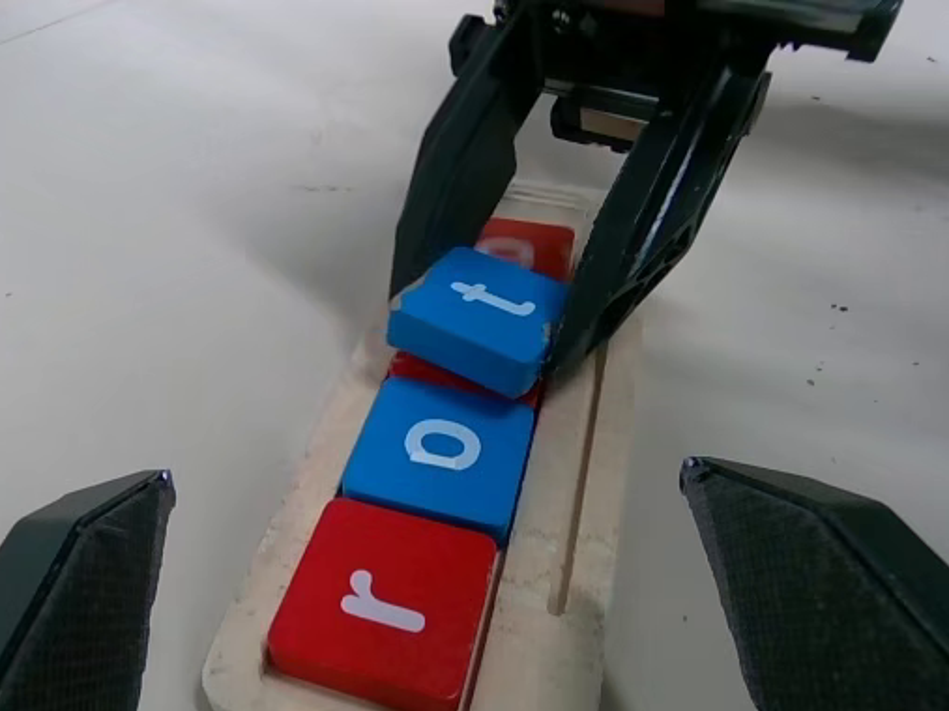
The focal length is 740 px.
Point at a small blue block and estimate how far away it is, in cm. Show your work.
Position in the image: (483, 317)
Endpoints: (414, 286), (547, 346)
Size in pixels = sqrt((547 - 414)^2 + (346 - 286)^2) = 146 px
Physical size: about 2.9 cm
Depth = focal length * physical size / size in pixels = 740 * 2.9 / 146 = 14.7 cm
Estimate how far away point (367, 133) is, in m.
0.24
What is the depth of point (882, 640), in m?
0.06
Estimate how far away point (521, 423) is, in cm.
14.3
